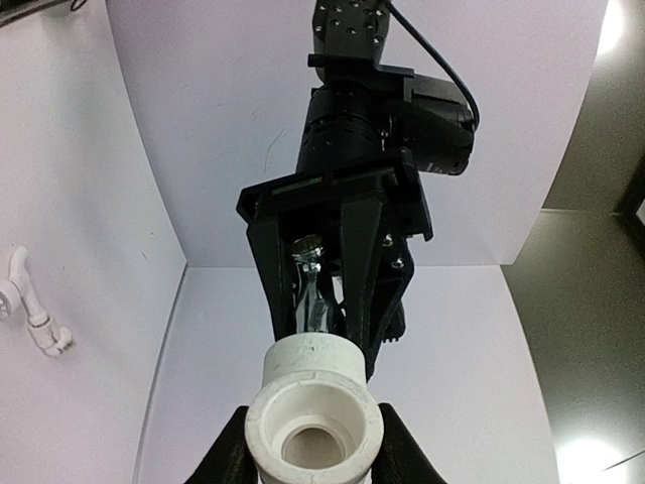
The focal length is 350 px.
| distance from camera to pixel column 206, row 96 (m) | 0.609 |
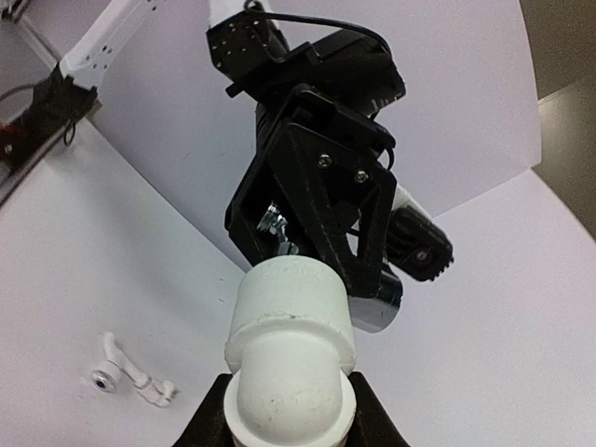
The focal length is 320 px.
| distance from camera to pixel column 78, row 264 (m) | 0.436 |
